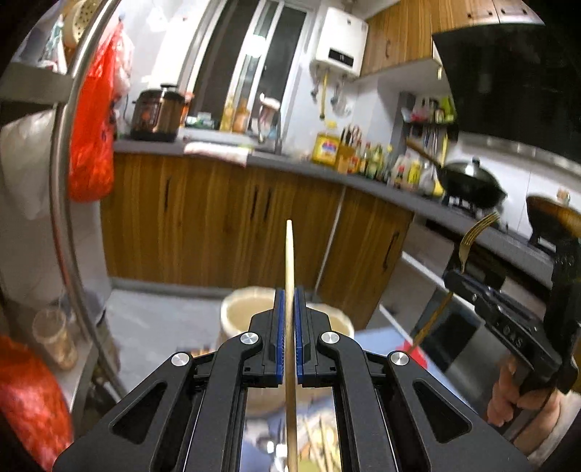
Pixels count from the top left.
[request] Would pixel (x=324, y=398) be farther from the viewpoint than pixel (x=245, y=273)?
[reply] no
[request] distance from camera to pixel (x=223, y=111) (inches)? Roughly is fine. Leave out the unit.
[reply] 50
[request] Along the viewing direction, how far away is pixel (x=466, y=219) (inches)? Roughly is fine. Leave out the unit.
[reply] 18
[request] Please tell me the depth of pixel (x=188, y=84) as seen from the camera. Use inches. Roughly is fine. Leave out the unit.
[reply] 47
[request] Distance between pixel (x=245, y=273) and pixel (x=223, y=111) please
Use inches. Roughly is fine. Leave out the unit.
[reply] 42
